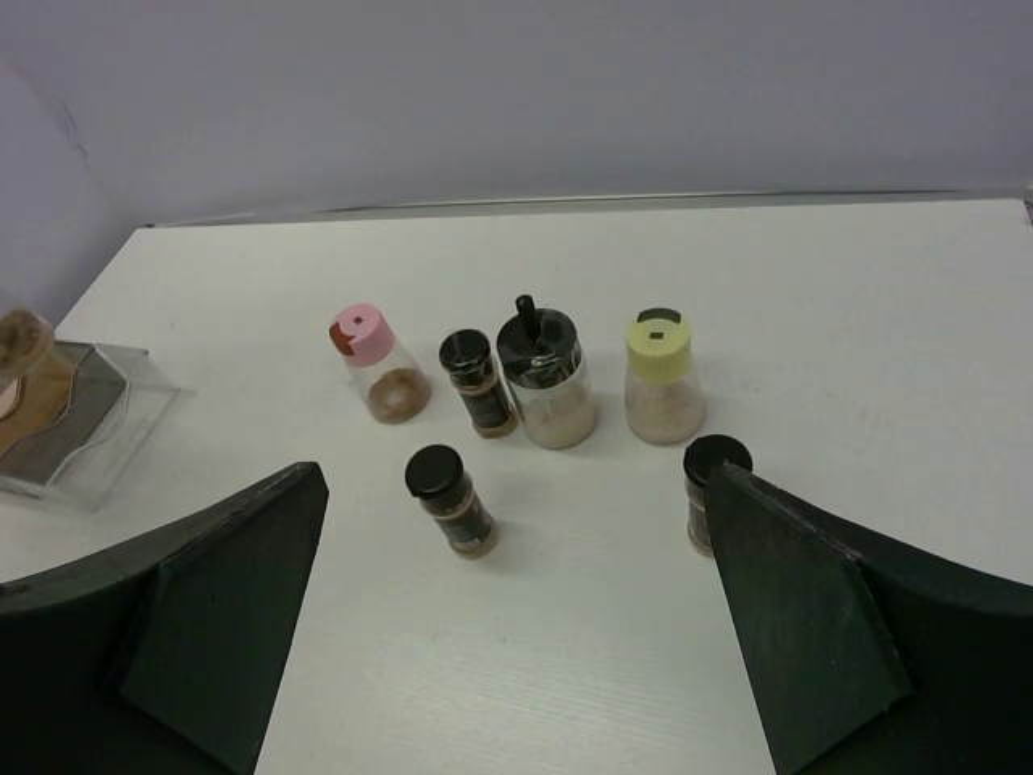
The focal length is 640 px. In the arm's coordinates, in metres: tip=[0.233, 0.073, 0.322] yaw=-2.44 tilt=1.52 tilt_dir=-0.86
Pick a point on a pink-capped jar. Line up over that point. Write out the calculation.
Pink-capped jar: at (389, 380)
Where the gripper would land: (631, 727)
Error right in the picture ≈ -0.177 m
Error up in the picture ≈ 0.274 m
Picture right, in the arm's axes = (cos(yaw), sin(yaw)) = (cos(-2.44), sin(-2.44)) = (-0.764, -0.645)
Picture up, in the arm's axes = (-sin(yaw), cos(yaw)) = (0.645, -0.764)
Move = error right × picture right + error up × picture up = -0.177 × (-0.764, -0.645) + 0.274 × (0.645, -0.764) = (0.312, -0.095) m
New position = tip + move = (0.233, 0.073) + (0.312, -0.095) = (0.545, -0.022) m
Distance to move = √(0.312² + (-0.095)²) = 0.326 m
Already lined up (within 0.02 m)? 0.326 ≥ 0.02, so no
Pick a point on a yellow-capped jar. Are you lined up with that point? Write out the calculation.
Yellow-capped jar: at (662, 386)
Where the gripper would land: (631, 727)
Error right in the picture ≈ 0.051 m
Error up in the picture ≈ 0.211 m
Picture right, in the arm's axes = (cos(yaw), sin(yaw)) = (cos(-2.44), sin(-2.44)) = (-0.764, -0.645)
Picture up, in the arm's axes = (-sin(yaw), cos(yaw)) = (0.645, -0.764)
Move = error right × picture right + error up × picture up = 0.051 × (-0.764, -0.645) + 0.211 × (0.645, -0.764) = (0.097, -0.194) m
New position = tip + move = (0.233, 0.073) + (0.097, -0.194) = (0.330, -0.121) m
Distance to move = √(0.097² + (-0.194)²) = 0.217 m
Lined up (within 0.02 m)? 0.217 ≥ 0.02, so no
